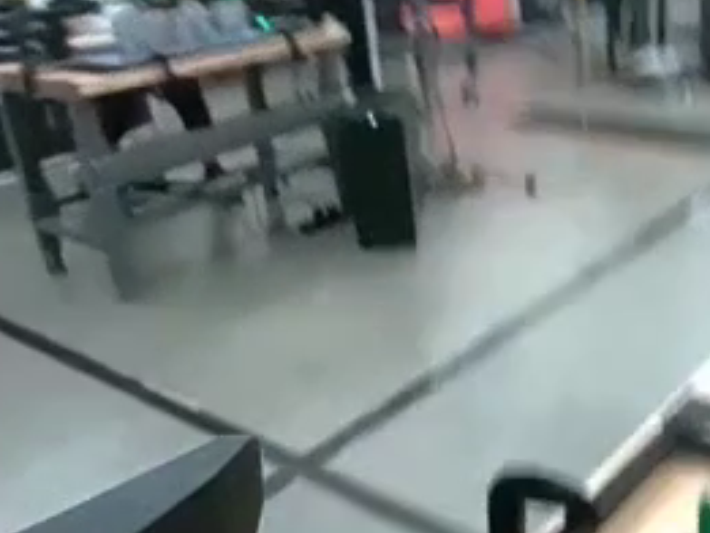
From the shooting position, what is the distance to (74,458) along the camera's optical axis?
100.86 inches

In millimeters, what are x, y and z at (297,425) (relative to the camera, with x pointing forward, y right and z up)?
(2558, -153, -456)

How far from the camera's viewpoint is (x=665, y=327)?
2.798m

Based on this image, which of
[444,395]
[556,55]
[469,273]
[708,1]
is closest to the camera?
[444,395]

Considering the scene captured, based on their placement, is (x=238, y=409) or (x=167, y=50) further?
(x=167, y=50)

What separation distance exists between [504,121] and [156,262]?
8.138ft

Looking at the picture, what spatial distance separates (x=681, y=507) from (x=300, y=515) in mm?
1571

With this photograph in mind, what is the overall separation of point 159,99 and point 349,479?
1.942 metres

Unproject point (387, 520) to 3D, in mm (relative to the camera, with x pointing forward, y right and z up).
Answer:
(2088, 82, -607)

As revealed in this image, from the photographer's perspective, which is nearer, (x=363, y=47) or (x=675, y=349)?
(x=675, y=349)

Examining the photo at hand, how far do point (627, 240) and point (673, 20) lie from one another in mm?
2674

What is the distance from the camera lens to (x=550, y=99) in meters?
5.765

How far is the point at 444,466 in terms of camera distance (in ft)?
7.418

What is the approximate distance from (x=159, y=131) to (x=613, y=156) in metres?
2.317

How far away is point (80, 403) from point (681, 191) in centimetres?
273.2

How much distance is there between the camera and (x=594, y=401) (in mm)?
2451

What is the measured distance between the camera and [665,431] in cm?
77.9

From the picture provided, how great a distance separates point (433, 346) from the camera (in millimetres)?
2907

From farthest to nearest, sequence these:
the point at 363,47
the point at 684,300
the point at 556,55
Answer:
the point at 556,55
the point at 363,47
the point at 684,300

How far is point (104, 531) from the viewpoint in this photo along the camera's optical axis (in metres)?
0.081

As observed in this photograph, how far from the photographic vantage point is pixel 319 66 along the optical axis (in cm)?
413.1

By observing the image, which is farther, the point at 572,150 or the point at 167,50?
the point at 572,150

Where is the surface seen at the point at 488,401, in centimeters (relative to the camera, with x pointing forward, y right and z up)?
(254.0, 39.4, -39.4)
